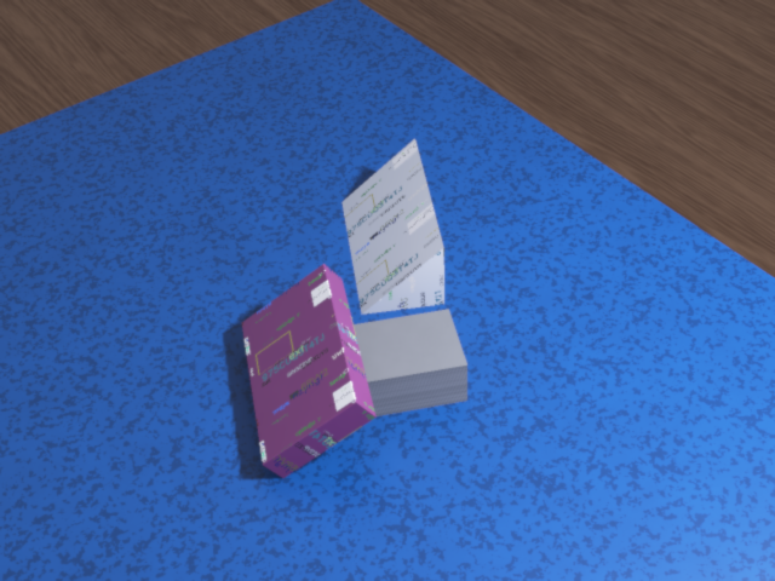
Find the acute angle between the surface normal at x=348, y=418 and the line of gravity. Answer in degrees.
90 deg
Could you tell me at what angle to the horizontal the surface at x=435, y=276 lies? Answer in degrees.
90 deg
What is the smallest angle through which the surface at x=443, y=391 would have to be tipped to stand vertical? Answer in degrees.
0 deg
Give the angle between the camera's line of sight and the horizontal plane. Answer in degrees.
43 deg
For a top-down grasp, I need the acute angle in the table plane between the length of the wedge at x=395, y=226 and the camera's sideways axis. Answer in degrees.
82 deg
